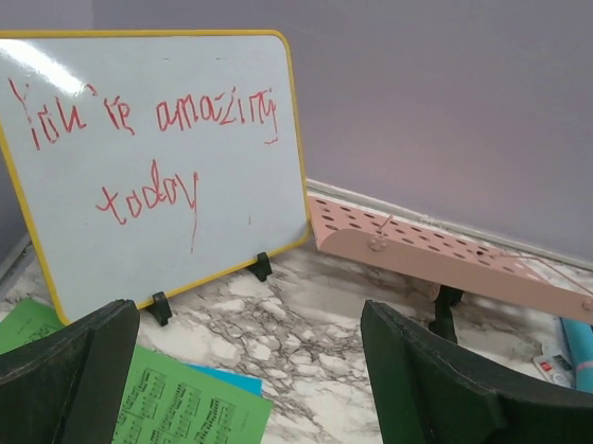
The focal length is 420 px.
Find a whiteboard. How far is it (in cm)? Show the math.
Pixel: (138, 159)
Endpoints: (128, 31), (164, 322)
Size in pixels = √((164 - 128)² + (322 - 31)²) = 293 px
Real size ≈ 30.1 cm
Depth = focal length × real size / size in pixels = 420 × 30.1 / 293 = 43.1 cm
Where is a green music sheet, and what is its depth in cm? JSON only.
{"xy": [180, 434], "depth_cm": 40.0}
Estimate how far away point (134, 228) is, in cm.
44.1
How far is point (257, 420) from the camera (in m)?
0.43
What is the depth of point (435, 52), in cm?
59.1
